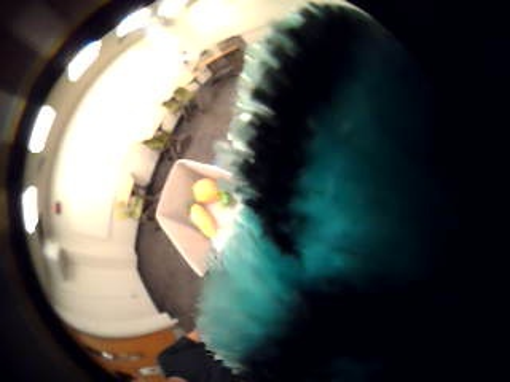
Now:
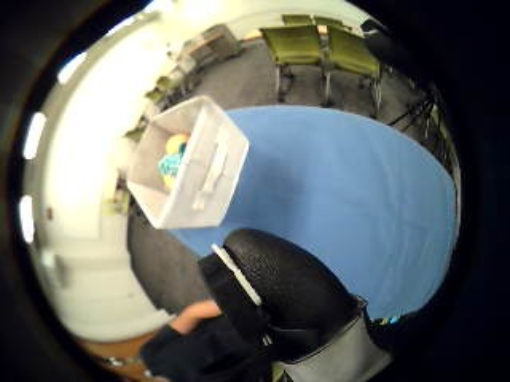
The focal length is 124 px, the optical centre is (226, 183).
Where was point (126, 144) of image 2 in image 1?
[142, 150]
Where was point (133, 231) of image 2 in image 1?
[142, 235]
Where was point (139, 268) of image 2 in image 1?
[145, 271]
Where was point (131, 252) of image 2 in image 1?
[139, 255]
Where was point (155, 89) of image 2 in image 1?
[172, 99]
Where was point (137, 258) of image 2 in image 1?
[145, 261]
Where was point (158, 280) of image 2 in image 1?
[164, 286]
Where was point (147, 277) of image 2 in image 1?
[153, 281]
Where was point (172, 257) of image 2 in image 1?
[181, 265]
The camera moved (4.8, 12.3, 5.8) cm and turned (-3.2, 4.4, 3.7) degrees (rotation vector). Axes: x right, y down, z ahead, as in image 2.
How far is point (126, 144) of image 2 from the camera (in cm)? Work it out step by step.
In image 1: (142, 150)
Lens distortion: too large to triangulate
Depth by eye ≈ 208.3 cm
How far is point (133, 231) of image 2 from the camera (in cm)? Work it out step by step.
In image 1: (142, 235)
Lens distortion: too large to triangulate
Depth by eye ≈ 216.9 cm
